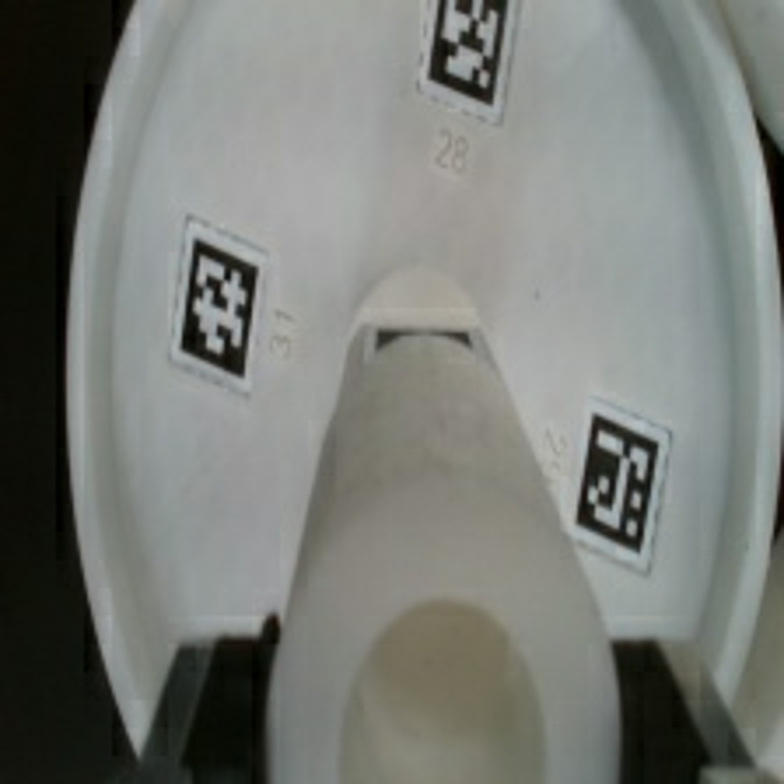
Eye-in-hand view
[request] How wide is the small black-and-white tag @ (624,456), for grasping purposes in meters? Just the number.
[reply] 0.02
